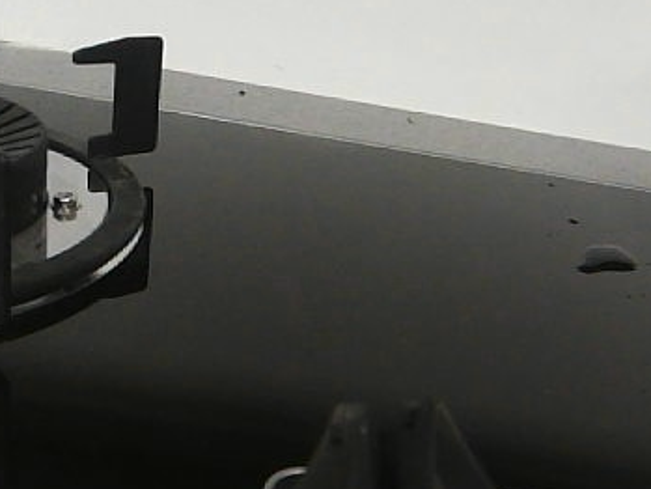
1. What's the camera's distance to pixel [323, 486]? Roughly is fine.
9 cm
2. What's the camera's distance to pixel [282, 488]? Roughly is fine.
17 cm
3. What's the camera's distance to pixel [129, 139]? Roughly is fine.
39 cm
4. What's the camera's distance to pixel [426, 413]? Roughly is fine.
11 cm
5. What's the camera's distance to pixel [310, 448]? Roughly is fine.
25 cm
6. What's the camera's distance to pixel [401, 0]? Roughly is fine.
54 cm
